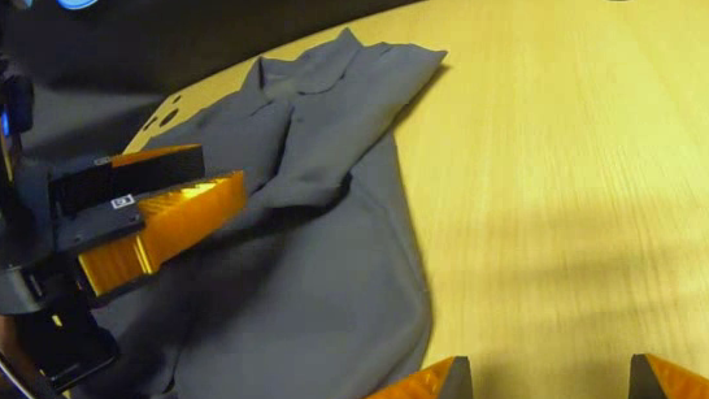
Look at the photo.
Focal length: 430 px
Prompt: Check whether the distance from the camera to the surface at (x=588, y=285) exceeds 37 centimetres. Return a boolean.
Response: false

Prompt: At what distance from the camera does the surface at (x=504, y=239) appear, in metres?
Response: ~0.25 metres

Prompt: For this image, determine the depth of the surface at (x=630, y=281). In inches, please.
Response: ~7 inches

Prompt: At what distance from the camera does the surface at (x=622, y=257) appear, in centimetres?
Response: ~20 centimetres

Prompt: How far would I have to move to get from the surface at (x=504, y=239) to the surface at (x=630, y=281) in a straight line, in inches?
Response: ~3 inches

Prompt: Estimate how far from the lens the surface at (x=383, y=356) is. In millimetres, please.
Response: ~230 millimetres

